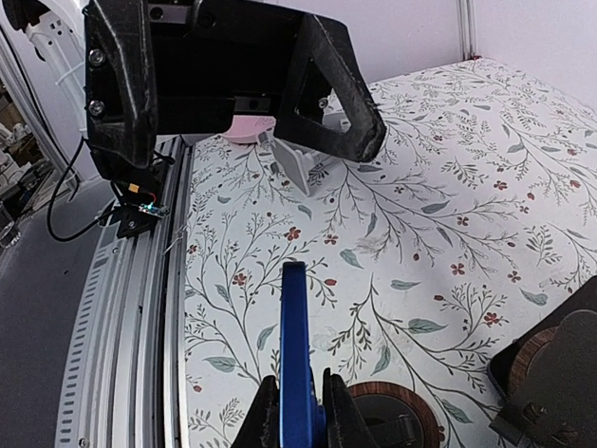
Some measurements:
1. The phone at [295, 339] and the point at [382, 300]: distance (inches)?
Looks like 7.9 inches.
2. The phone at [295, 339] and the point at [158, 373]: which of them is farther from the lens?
the point at [158, 373]
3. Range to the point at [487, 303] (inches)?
Approximately 9.2 inches.
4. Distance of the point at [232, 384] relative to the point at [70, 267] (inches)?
Just about 14.4 inches.
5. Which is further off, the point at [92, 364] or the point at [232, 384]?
The point at [92, 364] is further away.
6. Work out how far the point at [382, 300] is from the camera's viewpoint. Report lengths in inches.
It's about 10.6 inches away.
